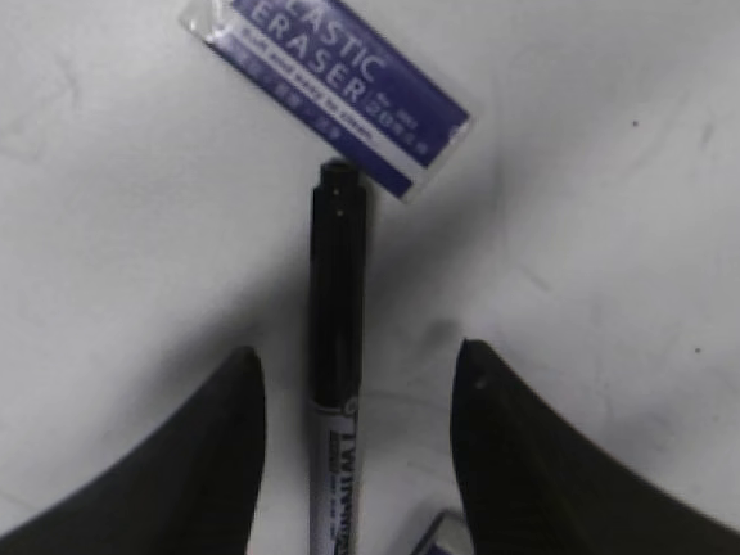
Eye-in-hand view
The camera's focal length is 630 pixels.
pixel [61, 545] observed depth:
6.3 centimeters
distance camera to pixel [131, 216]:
12.1 centimeters
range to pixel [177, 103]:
11.4 centimeters
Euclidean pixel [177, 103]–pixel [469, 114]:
5.3 centimeters
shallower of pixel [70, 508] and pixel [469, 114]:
pixel [70, 508]
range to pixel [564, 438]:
8.6 centimeters
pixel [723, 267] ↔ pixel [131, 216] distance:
11.9 centimeters
